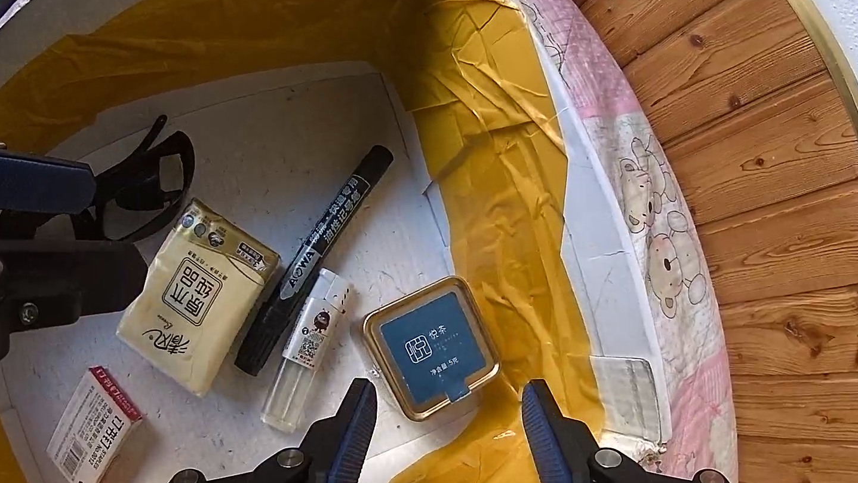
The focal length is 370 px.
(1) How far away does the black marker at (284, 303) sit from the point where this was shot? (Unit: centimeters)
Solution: 15.8 cm.
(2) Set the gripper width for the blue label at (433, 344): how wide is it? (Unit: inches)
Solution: 1.3 in.
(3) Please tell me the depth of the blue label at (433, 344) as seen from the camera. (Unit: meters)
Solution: 0.144 m.
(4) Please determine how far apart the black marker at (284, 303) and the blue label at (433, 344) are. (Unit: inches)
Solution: 2.9 in.
